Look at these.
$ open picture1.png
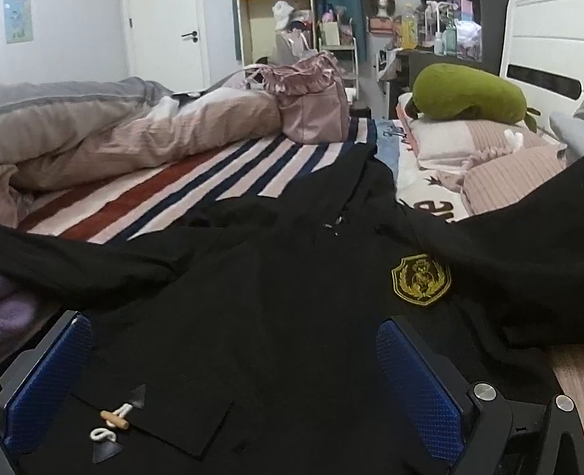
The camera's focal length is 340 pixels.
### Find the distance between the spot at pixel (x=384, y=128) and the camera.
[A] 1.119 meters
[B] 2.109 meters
A

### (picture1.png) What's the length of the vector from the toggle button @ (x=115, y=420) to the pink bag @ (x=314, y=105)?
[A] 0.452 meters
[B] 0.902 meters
B

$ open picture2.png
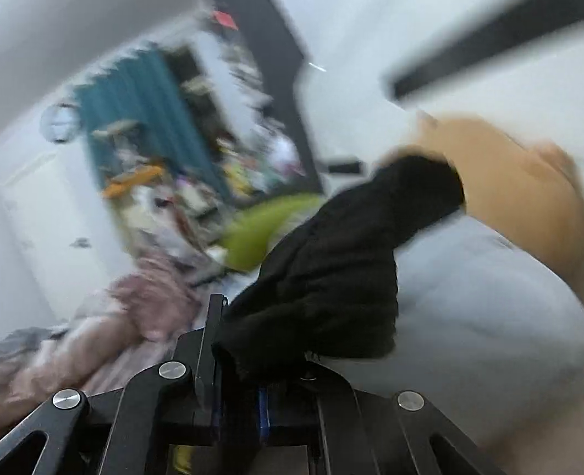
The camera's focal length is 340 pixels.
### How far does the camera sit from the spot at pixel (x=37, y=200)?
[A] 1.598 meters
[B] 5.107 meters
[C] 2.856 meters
C

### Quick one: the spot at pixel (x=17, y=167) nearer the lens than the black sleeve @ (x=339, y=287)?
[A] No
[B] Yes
A

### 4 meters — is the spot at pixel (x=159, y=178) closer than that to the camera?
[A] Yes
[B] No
A

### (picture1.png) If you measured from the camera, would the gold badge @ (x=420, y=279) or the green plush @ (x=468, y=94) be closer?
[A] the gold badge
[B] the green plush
A

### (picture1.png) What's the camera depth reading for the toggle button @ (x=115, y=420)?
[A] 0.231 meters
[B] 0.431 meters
A

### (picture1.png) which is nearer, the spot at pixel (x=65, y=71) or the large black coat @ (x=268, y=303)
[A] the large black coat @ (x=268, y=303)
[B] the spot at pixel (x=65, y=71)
A

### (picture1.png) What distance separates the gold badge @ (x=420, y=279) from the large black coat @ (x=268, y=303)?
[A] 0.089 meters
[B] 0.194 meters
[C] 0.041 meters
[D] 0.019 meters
B

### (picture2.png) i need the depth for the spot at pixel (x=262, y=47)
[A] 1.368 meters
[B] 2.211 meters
A

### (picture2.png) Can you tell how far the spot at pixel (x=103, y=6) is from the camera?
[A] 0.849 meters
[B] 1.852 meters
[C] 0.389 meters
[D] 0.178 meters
B

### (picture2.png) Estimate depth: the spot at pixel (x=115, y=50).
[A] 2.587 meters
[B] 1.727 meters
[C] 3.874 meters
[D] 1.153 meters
A

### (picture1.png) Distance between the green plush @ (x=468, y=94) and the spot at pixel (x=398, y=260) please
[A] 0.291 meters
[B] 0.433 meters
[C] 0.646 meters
C

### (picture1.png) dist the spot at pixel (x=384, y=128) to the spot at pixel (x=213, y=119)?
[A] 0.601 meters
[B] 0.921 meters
A

